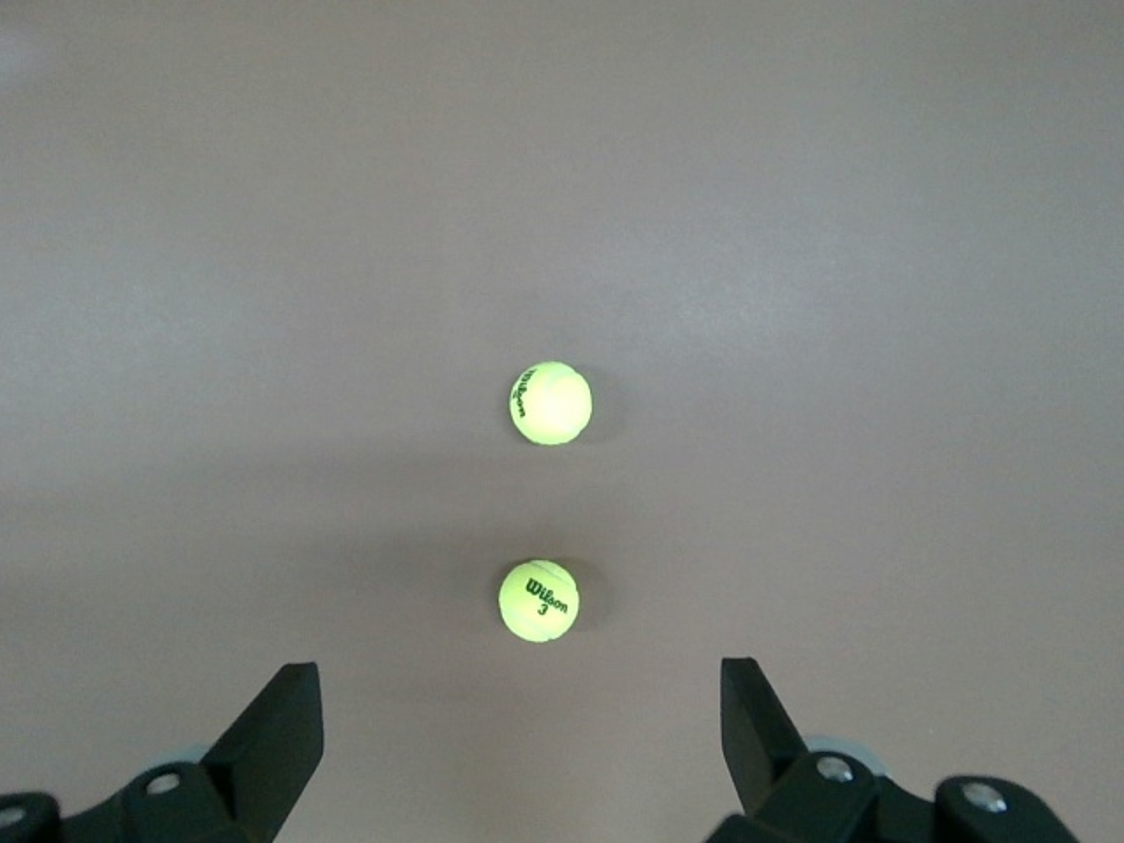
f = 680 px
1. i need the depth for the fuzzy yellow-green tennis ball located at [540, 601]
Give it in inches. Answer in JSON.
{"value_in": 22.2}
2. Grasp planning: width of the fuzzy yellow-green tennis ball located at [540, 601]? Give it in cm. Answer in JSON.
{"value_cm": 6.7}
